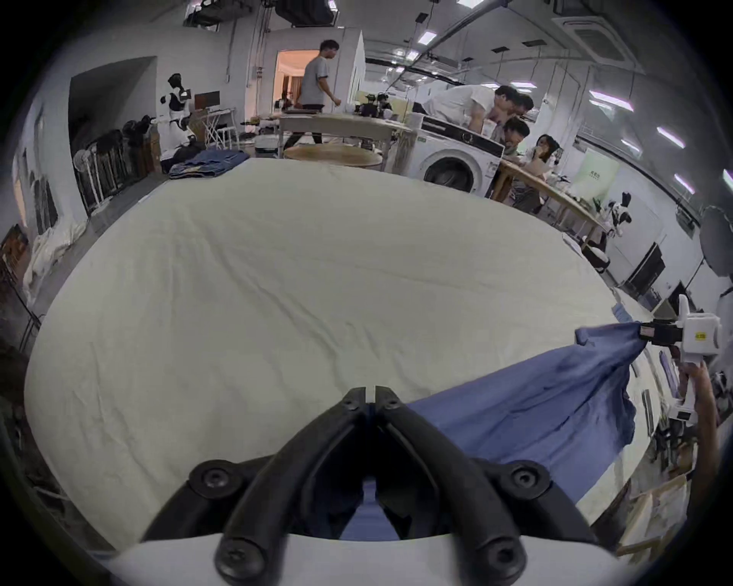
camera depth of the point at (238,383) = 190 millimetres
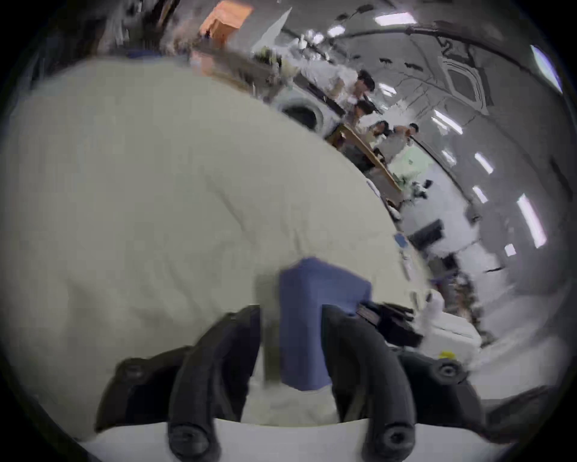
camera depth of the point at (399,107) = 4489 millimetres
